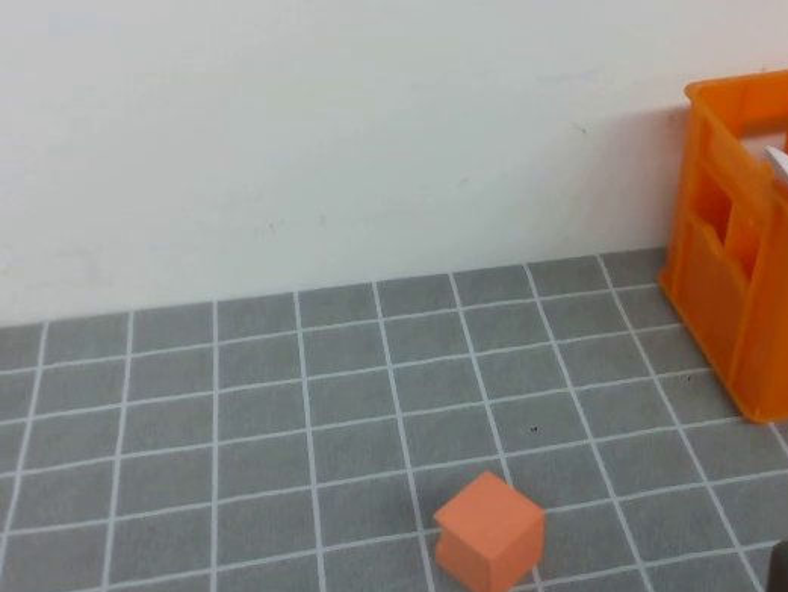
Q1. I'm about to grab the orange cube. How wide is it in cm? Digits only.
A1. 5.3

Q2. What depth does the camera see the orange cube at in cm? Digits only.
A2. 41.3

